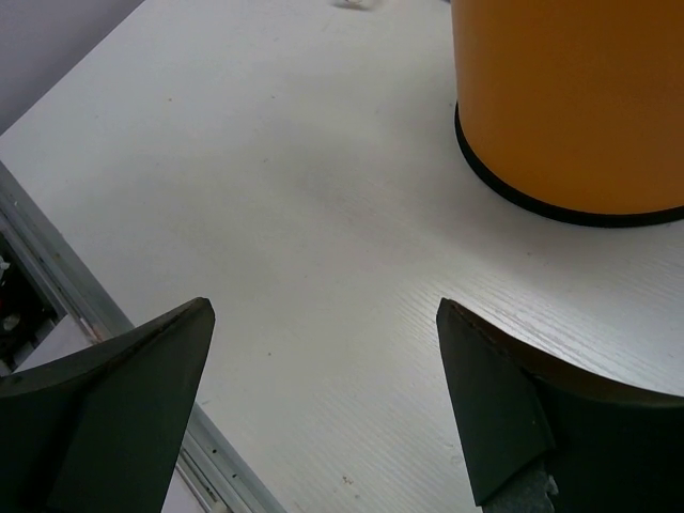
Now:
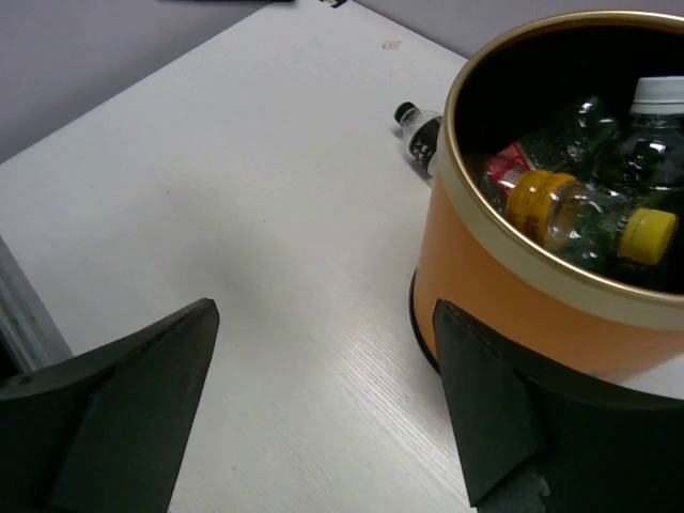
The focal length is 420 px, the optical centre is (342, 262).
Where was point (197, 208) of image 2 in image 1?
[199, 104]
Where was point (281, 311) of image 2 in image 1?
[302, 178]
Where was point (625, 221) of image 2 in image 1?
out of view
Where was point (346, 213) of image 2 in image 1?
[364, 61]
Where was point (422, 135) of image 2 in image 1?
out of view
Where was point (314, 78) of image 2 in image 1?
out of view
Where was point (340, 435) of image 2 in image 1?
[390, 293]
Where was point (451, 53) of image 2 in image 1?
out of view
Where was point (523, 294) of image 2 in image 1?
out of view
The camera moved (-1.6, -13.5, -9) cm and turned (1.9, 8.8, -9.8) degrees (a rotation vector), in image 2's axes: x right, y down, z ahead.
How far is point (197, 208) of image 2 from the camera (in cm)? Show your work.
Same point in image 1: (199, 104)
Lens distortion: small
Without the rotation = (199, 104) rotated by (-1.9, -8.8, 9.8) degrees = (155, 82)
Parallax in y = 82 - 208 = -126 px
Pixels from centre = 82 - 262 = -180 px
Depth = (focal length * move down - pixels from centre * move ahead) / parallax = (420 * (-13.5) - (-180) * (-9)) / (-126) = (-5670 - 1620) / (-126) = -7290 / (-126) = 57.9 cm
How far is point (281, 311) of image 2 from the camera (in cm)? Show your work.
Same point in image 1: (302, 178)
Lens distortion: small
Without the rotation = (302, 178) rotated by (-1.9, -8.8, 9.8) degrees = (250, 179)
Parallax in y = 179 - 311 = -132 px
Pixels from centre = 179 - 262 = -83 px
Depth = (focal length * move down - pixels from centre * move ahead) / parallax = (420 * (-13.5) - (-83) * (-9)) / (-132) = (-5670 - 747) / (-132) = -6417 / (-132) = 48.6 cm
